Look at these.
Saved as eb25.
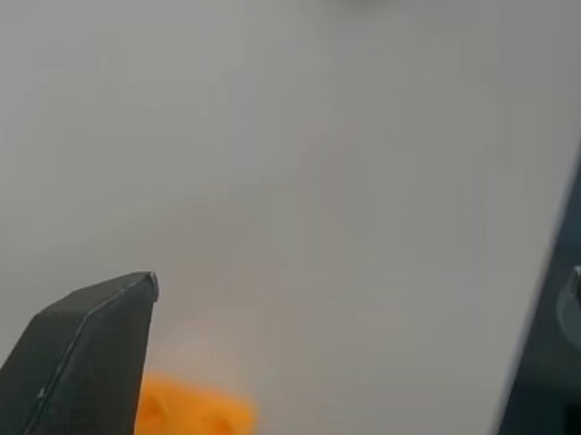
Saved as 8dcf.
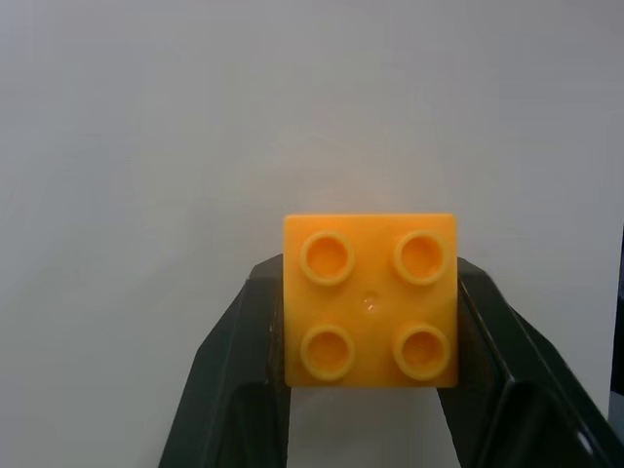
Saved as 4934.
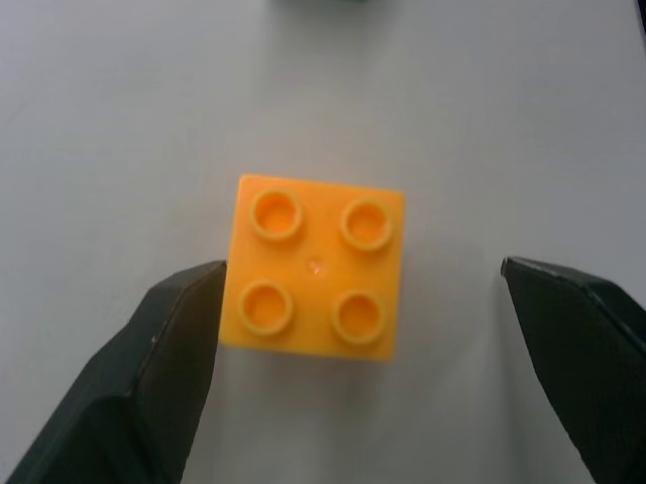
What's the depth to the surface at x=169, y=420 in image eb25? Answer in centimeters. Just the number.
12.9
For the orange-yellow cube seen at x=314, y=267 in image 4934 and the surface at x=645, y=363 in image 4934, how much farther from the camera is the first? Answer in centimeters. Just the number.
2.1
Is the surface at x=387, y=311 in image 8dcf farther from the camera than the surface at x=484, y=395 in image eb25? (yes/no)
no
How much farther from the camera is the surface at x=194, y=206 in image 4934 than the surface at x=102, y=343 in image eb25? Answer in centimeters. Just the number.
3.3
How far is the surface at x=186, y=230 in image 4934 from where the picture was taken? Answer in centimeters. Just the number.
10.8
